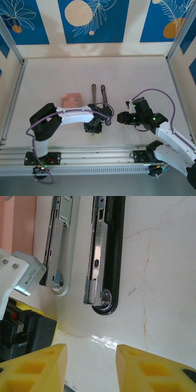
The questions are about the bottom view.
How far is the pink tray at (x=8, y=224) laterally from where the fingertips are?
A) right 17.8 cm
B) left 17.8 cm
B)
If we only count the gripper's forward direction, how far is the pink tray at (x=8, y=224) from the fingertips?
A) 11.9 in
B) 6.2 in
A)
